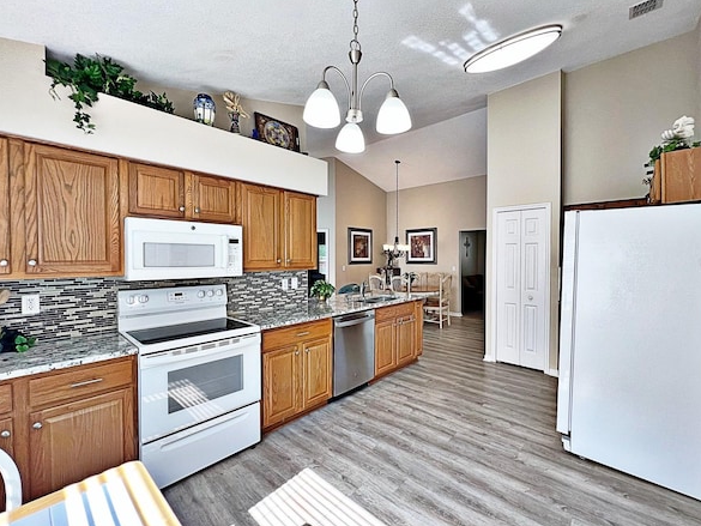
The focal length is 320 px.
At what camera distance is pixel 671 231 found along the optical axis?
74.7 inches

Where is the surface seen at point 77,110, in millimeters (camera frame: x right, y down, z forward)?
(-1652, -925, 2025)

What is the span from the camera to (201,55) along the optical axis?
250 cm

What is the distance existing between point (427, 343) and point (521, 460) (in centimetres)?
321

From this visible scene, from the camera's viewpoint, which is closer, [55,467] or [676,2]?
[55,467]

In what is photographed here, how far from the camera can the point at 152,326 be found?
8.10 ft

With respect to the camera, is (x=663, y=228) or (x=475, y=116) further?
(x=475, y=116)

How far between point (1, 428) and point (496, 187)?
15.9ft

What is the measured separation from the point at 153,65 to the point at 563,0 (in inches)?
124

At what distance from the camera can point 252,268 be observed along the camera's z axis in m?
2.89

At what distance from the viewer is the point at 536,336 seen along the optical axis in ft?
13.1

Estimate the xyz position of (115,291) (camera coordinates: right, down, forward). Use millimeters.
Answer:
(-1675, 205, 2384)

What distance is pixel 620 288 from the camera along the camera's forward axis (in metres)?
2.07

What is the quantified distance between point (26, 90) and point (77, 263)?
3.26ft

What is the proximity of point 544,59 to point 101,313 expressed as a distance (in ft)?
15.4

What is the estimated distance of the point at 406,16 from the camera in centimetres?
241

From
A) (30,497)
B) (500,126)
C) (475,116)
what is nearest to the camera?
(30,497)

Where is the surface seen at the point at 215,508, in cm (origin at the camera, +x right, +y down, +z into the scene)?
(-78, 142, 191)

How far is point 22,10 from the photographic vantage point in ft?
6.06

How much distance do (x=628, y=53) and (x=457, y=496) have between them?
457cm

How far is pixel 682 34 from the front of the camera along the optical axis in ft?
9.97

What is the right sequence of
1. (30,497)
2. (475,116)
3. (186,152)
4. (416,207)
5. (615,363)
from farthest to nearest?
(416,207), (475,116), (186,152), (615,363), (30,497)

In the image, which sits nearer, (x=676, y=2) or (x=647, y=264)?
(x=647, y=264)
